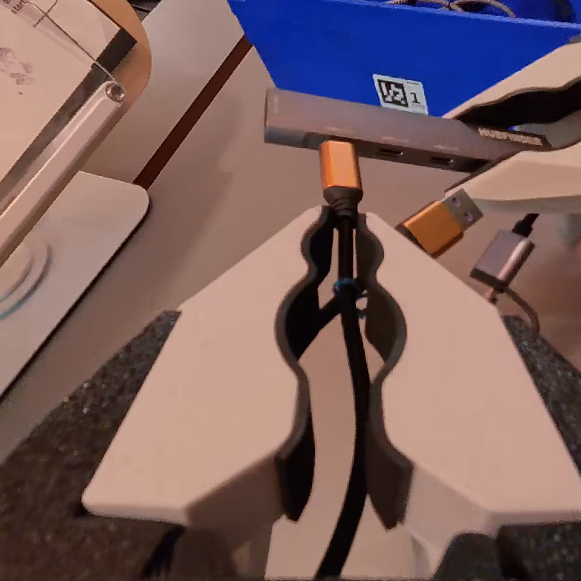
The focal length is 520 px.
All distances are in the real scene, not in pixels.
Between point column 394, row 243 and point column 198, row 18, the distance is 22.0 inches.
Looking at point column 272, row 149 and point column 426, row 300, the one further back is point column 272, row 149.
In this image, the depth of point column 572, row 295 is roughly 10.7 inches.
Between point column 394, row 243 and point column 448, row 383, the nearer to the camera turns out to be point column 448, row 383.
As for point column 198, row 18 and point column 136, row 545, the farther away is point column 198, row 18.
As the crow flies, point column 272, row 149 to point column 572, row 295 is 9.9 inches.
